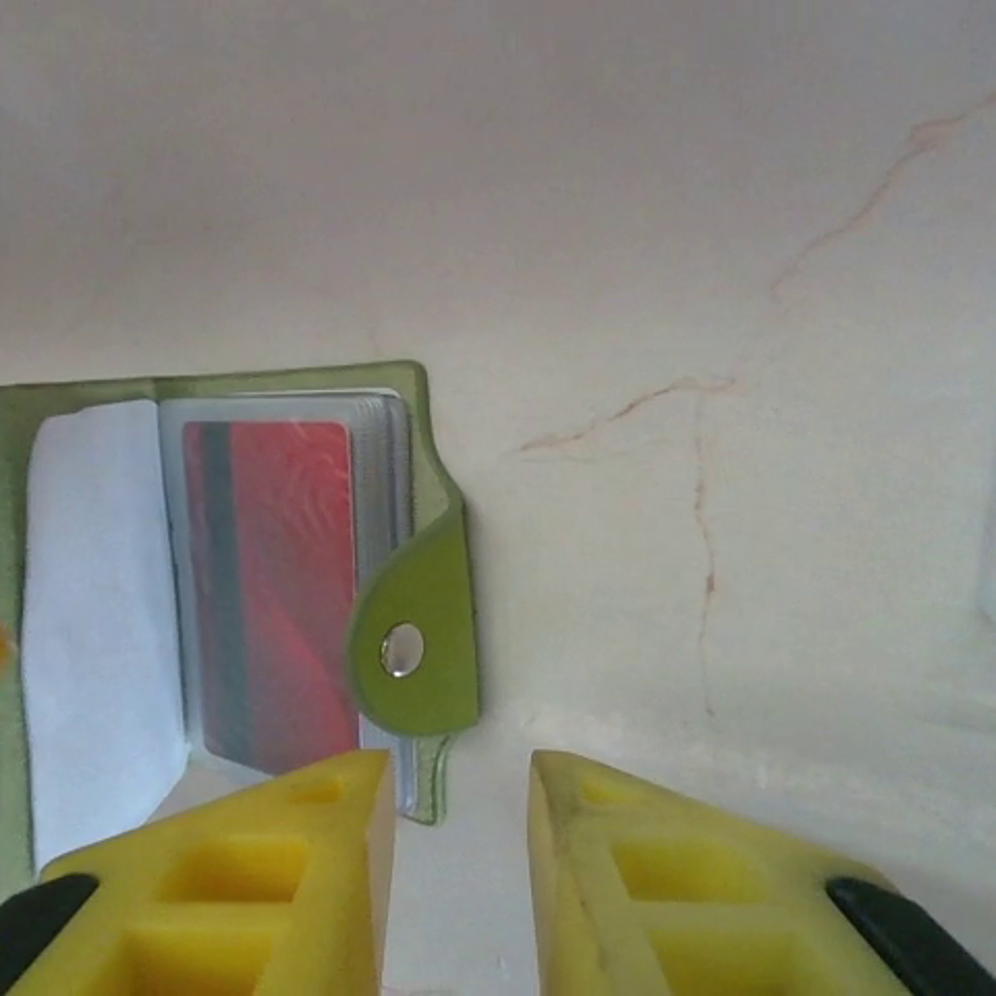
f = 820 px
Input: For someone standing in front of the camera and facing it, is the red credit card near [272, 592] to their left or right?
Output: right
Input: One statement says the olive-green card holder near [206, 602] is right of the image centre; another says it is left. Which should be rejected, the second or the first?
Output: the first
